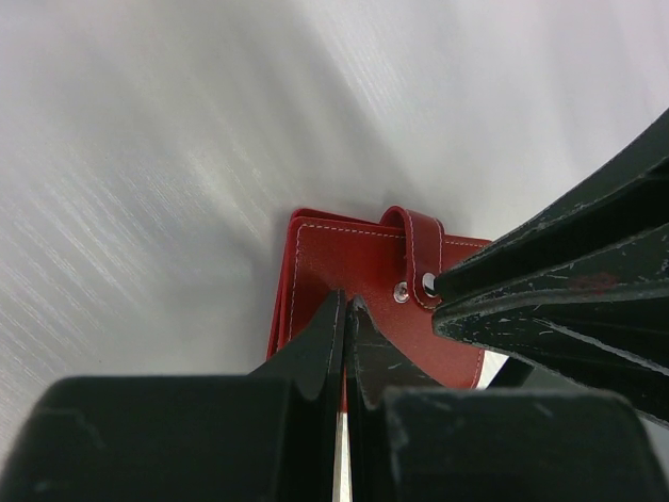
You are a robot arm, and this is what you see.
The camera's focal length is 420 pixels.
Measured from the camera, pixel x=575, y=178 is 0.26 m away.
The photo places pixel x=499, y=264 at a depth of 0.13 m.
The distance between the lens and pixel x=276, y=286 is 0.16 m.
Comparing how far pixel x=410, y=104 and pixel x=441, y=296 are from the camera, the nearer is pixel x=441, y=296.
